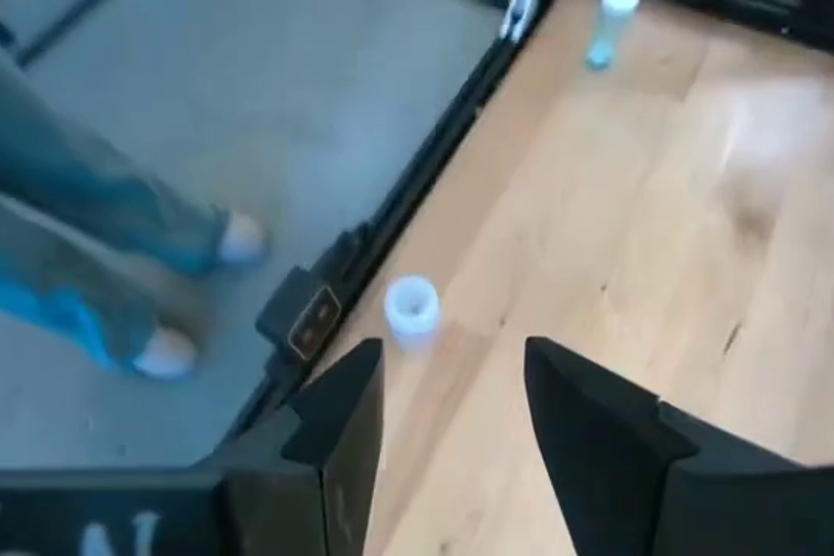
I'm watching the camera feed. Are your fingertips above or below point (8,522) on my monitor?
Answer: In the 2D image, the fingertips are above point (8,522).
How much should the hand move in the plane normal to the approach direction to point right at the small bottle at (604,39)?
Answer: I'd say 15.1 centimetres right and 9.4 centimetres up.
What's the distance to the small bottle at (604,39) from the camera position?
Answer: It's 41.1 centimetres away.
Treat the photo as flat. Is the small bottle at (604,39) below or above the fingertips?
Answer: The small bottle at (604,39) appears above the fingertips in the photo.
